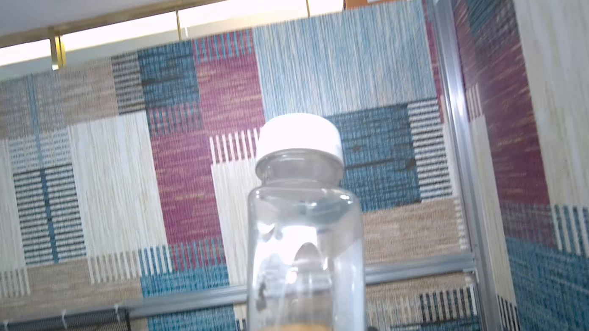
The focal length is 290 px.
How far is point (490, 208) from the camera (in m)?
0.571
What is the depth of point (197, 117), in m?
0.657
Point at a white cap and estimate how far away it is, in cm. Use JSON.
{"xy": [293, 130], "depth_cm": 9.3}
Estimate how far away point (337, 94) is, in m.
0.642
